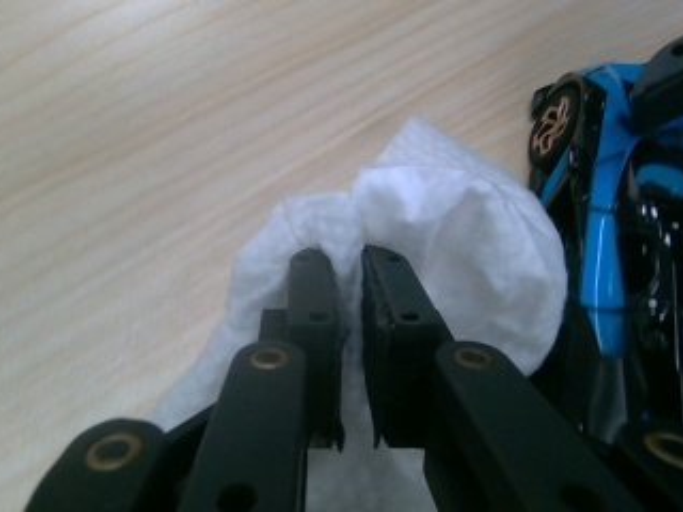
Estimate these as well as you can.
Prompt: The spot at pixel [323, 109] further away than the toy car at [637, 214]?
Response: yes

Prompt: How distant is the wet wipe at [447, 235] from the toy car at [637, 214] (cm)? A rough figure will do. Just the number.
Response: 5

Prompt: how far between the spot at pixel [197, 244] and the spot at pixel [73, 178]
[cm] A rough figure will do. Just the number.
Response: 4

